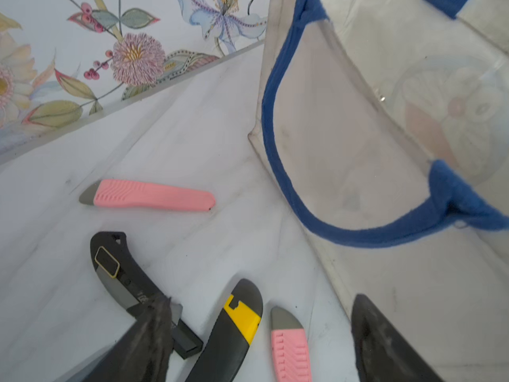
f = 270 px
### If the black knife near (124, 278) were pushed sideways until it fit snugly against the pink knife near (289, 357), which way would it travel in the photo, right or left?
right

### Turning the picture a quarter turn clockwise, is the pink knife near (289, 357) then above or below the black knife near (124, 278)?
below

